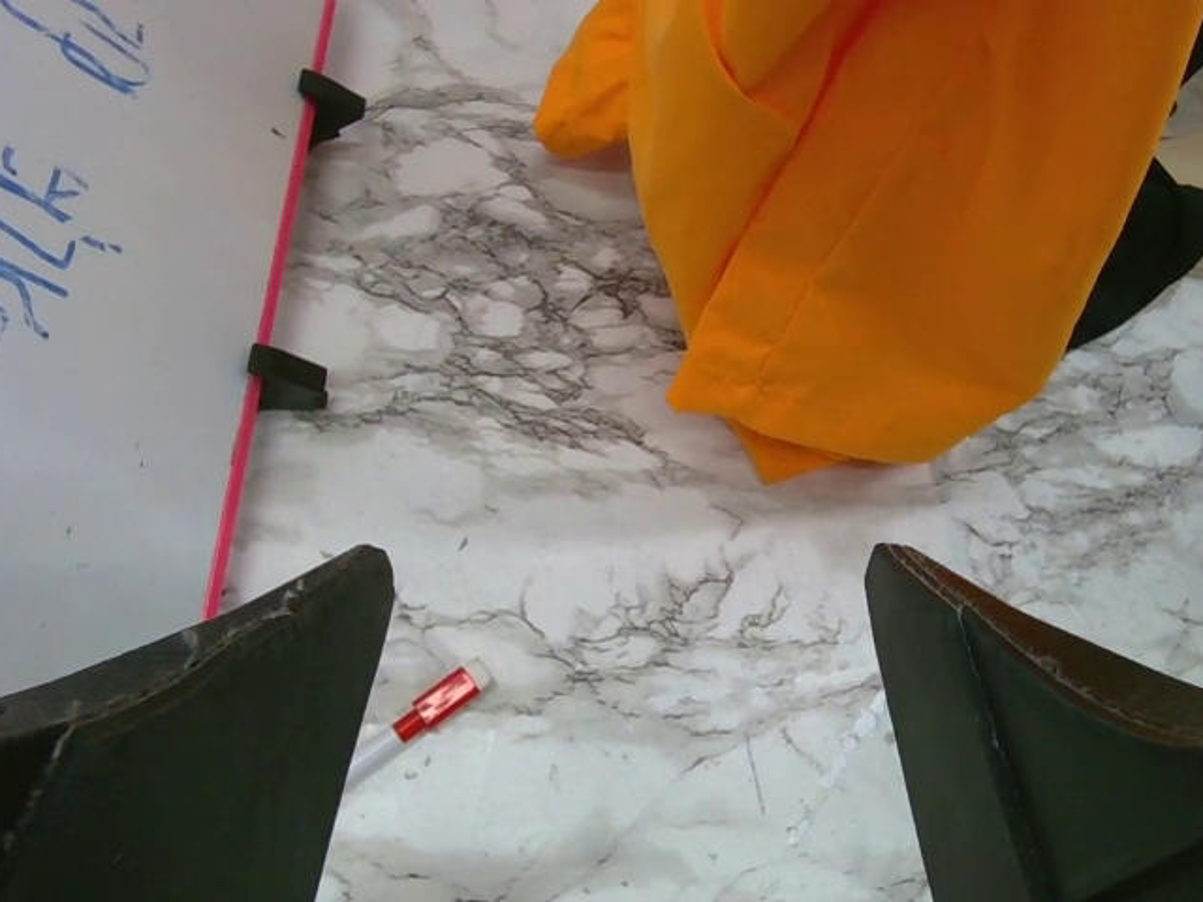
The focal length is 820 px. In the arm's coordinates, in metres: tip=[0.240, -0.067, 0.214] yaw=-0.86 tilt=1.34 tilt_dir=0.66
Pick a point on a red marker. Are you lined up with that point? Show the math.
Red marker: pixel (452, 694)
Going straight down, the gripper lands at: (545, 729)
Error right in the picture ≈ -0.038 m
Error up in the picture ≈ 0.011 m
Picture right, in the arm's axes = (cos(yaw), sin(yaw)) = (cos(-0.86), sin(-0.86)) = (0.652, -0.758)
Picture up, in the arm's axes = (-sin(yaw), cos(yaw)) = (0.758, 0.652)
Move = error right × picture right + error up × picture up = -0.038 × (0.652, -0.758) + 0.011 × (0.758, 0.652) = (-0.016, 0.036) m
Target = tip + move = (0.240, -0.067) + (-0.016, 0.036) = (0.224, -0.031) m
Distance to move = √((-0.016)² + 0.036²) = 0.039 m
Lined up (within 0.02 m)? 0.039 ≥ 0.02, so no
